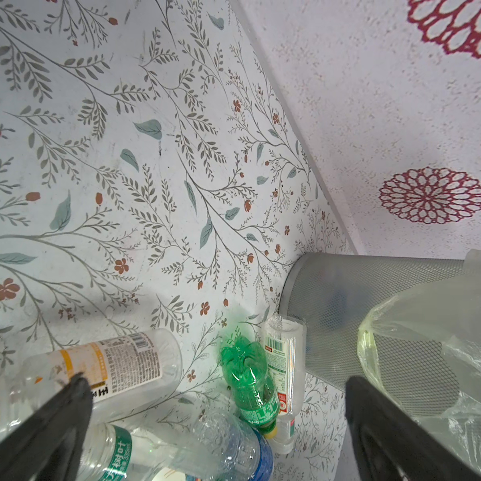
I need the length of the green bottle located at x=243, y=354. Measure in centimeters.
15.7 centimeters
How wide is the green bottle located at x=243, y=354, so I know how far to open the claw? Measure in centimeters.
5.6 centimeters
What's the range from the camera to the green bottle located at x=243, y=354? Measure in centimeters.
34.8 centimeters
